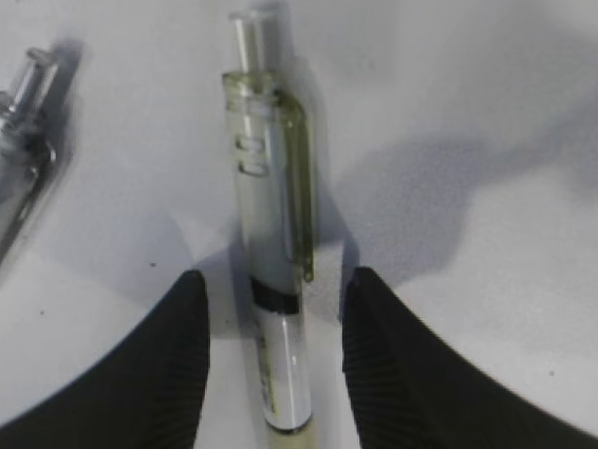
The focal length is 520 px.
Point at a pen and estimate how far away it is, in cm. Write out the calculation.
Pixel: (266, 118)
Opposite edges: (241, 227), (312, 218)
Size in pixels = sqrt((312 - 241)^2 + (227 - 218)^2) = 72 px
True size ≈ 1.5 cm
Depth = focal length * true size / size in pixels = 520 * 1.5 / 72 = 10.8 cm
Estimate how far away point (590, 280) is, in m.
0.120
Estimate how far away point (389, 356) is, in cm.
8.3
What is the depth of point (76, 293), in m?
0.121
